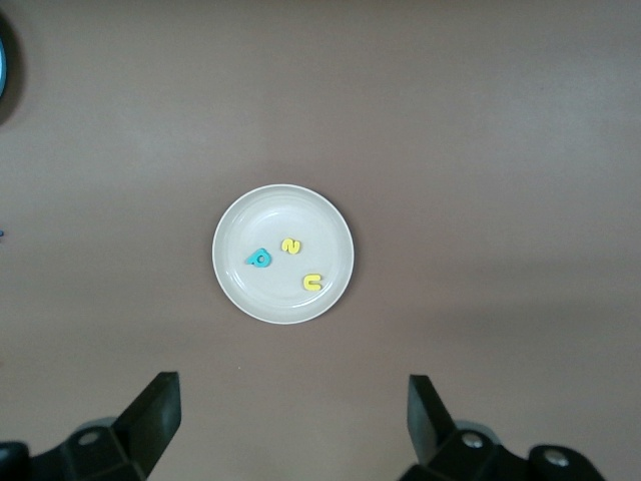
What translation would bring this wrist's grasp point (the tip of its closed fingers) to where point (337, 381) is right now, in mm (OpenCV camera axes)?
(32, 153, 428)

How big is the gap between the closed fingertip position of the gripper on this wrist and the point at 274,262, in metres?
0.41

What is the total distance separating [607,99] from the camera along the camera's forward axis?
0.51m

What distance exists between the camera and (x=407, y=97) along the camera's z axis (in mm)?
524

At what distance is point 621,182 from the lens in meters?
0.53

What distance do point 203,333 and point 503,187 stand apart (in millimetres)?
487

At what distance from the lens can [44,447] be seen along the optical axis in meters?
0.64

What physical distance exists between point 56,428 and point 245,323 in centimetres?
37.4

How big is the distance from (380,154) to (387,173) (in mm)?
28

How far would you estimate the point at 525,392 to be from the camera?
577mm

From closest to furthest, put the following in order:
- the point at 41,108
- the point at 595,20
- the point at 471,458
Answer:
the point at 471,458
the point at 595,20
the point at 41,108

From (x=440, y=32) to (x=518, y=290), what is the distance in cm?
37.2

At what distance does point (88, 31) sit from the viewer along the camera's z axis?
53.4 centimetres

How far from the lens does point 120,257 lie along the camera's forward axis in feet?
1.91

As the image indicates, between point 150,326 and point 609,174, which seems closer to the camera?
point 609,174

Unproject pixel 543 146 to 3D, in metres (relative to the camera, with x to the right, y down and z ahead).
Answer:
(0.300, -0.130, 0.524)

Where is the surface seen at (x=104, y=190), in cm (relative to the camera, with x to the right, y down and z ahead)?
(-32.2, -7.6, 56.8)

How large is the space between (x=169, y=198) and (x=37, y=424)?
44.4cm

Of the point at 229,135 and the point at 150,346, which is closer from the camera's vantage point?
the point at 229,135

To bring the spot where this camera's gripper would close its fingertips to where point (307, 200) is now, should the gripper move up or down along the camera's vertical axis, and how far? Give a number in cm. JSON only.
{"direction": "up", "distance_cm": 11.7}

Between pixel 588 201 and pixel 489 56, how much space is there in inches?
9.50

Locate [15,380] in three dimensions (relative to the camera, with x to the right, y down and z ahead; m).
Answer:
(-0.498, 0.224, 0.623)

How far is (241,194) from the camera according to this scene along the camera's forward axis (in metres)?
0.56

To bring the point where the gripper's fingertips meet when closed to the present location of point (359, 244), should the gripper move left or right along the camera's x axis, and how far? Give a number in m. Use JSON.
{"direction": "right", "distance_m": 0.063}

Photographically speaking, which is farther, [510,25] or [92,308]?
[92,308]

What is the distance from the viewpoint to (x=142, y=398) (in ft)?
0.42

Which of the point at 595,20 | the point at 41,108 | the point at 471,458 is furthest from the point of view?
the point at 41,108
